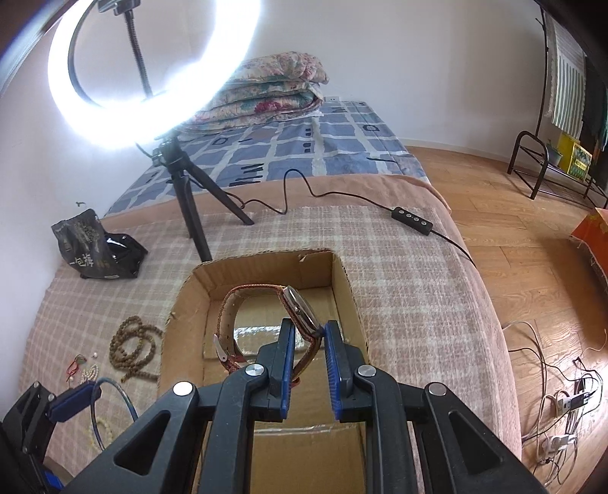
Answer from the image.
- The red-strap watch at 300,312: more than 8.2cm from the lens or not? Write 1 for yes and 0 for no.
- 1
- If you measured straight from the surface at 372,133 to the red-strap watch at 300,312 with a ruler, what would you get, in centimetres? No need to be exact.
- around 80cm
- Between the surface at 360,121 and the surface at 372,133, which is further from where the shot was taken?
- the surface at 360,121
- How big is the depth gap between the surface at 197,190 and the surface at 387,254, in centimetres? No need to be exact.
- around 22cm
